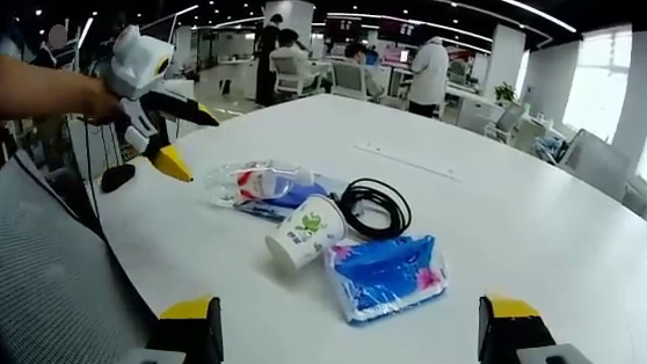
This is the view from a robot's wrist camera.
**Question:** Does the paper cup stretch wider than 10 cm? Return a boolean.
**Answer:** false

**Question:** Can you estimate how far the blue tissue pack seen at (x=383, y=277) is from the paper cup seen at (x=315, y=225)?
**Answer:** 9.7 cm

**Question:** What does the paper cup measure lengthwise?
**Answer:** 9.4 cm

